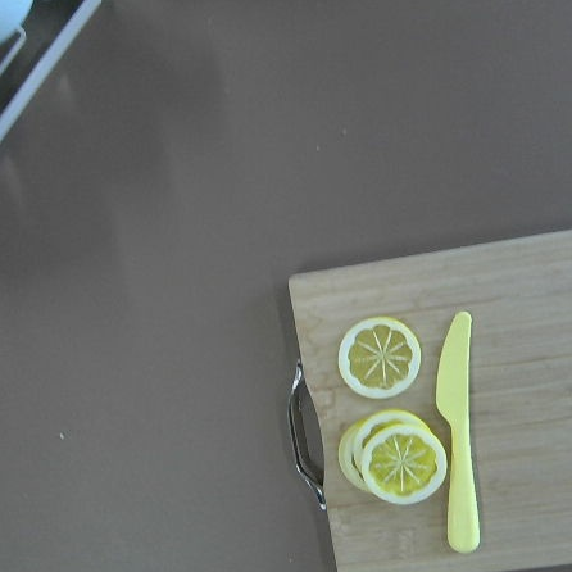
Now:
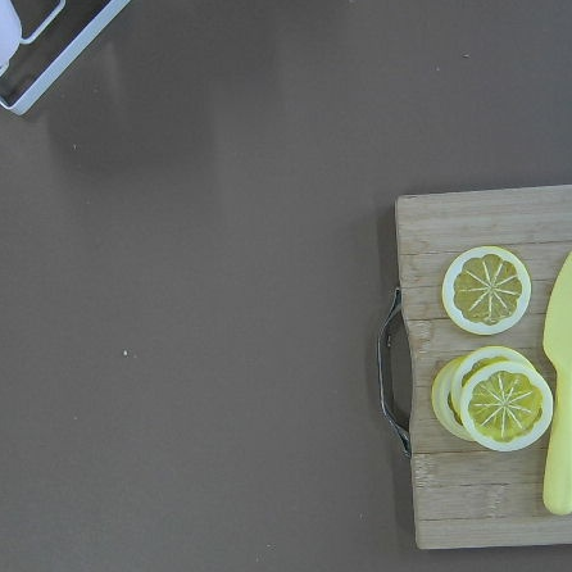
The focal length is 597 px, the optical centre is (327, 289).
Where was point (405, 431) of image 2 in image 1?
[320, 487]
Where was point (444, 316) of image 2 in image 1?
[343, 384]
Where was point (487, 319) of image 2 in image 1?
[383, 385]
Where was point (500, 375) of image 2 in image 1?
[396, 437]
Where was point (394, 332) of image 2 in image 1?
[303, 398]
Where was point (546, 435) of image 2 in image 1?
[445, 485]
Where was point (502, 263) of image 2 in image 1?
[391, 332]
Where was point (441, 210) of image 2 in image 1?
[331, 287]
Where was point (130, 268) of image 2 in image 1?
[59, 362]
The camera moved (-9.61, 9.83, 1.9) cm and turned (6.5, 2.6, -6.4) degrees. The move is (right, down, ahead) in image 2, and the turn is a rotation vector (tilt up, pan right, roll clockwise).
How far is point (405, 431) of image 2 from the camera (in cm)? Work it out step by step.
Match in image 1: (320, 487)
Lens distortion: small
Without the rotation = (320, 487) rotated by (-6.5, -2.6, 6.4) degrees = (265, 562)
Parallax in x = 265 - 405 = -140 px
Pixels from centre = 265 - 327 = -62 px
Depth = (focal length * move right - pixels from centre * move ahead) / parallax = (597 * (-9.61) - (-62) * 1.9) / (-140) = (-5737.17 - (-117.8)) / (-140) = -5619.37 / (-140) = 40.1 cm
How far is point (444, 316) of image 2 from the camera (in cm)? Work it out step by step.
Match in image 1: (343, 384)
Lens distortion: small
Without the rotation = (343, 384) rotated by (-6.5, -2.6, 6.4) degrees = (301, 455)
Parallax in x = 301 - 444 = -143 px
Pixels from centre = 301 - 327 = -26 px
Depth = (focal length * move right - pixels from centre * move ahead) / parallax = (597 * (-9.61) - (-26) * 1.9) / (-143) = (-5737.17 - (-49.4)) / (-143) = -5687.77 / (-143) = 39.8 cm
